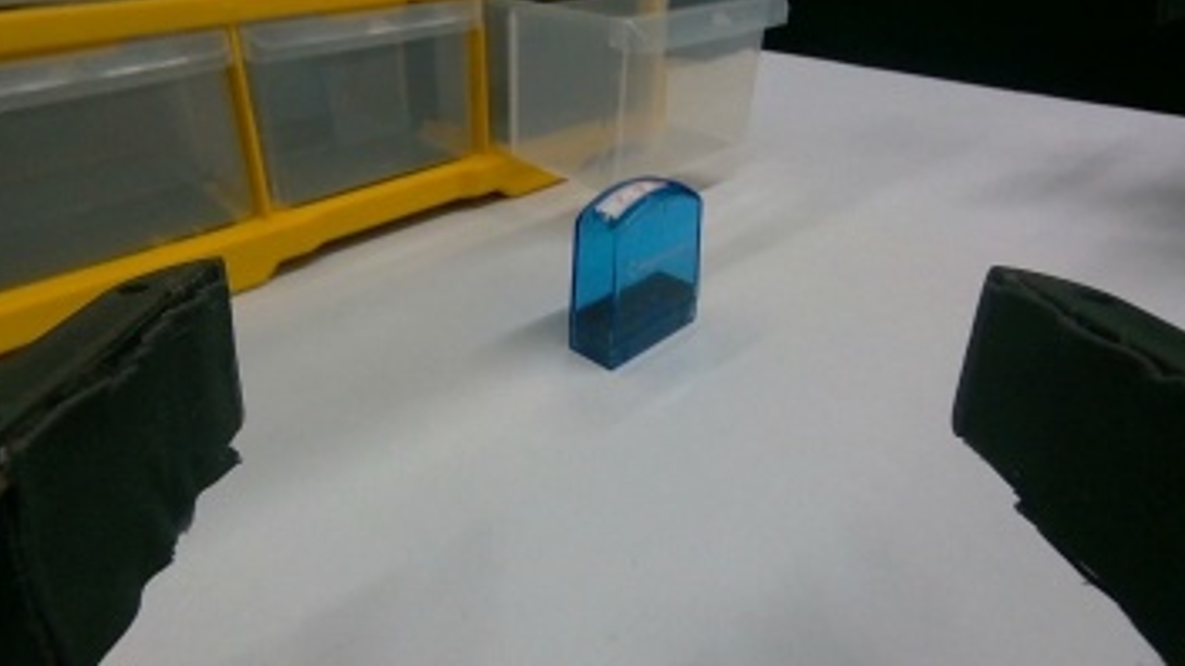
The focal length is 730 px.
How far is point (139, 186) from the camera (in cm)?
28.6
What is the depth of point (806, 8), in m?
0.818
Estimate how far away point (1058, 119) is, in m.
0.510
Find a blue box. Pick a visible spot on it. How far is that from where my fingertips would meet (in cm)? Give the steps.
Where the fingertips would meet: pixel (591, 311), depth ≈ 11.4 cm
Blue box: pixel (634, 274), depth ≈ 25.2 cm
Ahead = object depth − fingertip depth = 25.2 − 11.4 = 13.8 cm
Right of the fingertips ≈ 2.7 cm
Down from the fingertips ≈ -0.4 cm
Total distance = √(ahead² + right² + down²) = √(13.8² + 2.7² + (-0.4)²) = 14.1 cm
